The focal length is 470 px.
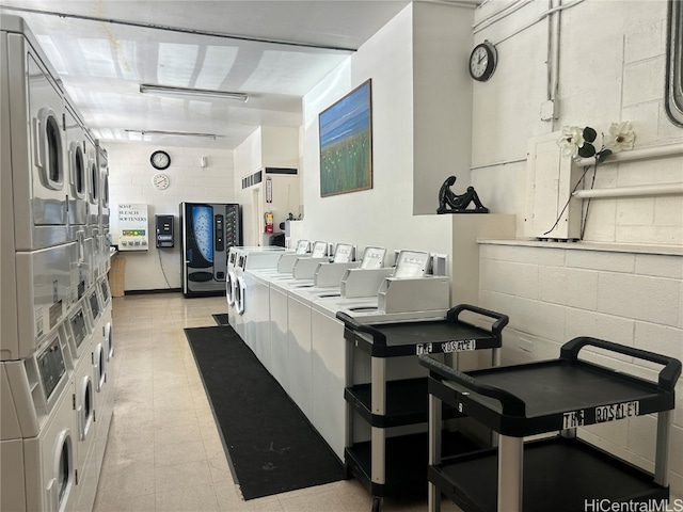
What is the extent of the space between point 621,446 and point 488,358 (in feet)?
3.02

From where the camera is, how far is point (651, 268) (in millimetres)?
1871

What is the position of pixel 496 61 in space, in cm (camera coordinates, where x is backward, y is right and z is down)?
(-312, 102, -128)

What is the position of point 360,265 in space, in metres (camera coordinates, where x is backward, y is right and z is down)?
(-3.89, 0.15, 0.07)

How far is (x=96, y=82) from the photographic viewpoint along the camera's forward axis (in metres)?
5.04

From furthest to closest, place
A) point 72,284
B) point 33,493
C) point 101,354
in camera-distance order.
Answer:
point 101,354 → point 72,284 → point 33,493

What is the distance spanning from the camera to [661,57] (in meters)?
2.06

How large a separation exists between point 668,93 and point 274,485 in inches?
105

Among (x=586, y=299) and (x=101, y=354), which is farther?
(x=101, y=354)

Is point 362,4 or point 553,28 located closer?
point 553,28

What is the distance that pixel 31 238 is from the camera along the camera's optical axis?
1.34 metres

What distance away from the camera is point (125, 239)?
8.93m

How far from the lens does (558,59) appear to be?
103 inches

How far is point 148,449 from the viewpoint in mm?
2977

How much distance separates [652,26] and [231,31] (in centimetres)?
291

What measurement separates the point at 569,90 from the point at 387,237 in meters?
1.63

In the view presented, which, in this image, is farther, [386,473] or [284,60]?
[284,60]

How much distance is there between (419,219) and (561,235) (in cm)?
100

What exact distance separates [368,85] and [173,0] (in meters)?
1.58

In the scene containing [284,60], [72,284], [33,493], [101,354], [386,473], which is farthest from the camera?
[284,60]

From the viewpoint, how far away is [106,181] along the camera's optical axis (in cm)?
374

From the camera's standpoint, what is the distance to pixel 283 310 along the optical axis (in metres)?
3.80

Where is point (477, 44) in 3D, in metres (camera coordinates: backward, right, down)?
(-3.31, 0.95, -1.48)
